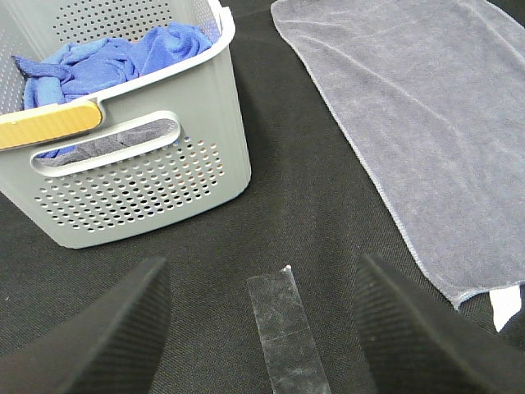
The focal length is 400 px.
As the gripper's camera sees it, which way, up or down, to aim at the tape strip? down
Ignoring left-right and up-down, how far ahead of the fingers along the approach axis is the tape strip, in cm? 18.8 cm
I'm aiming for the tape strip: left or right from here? right
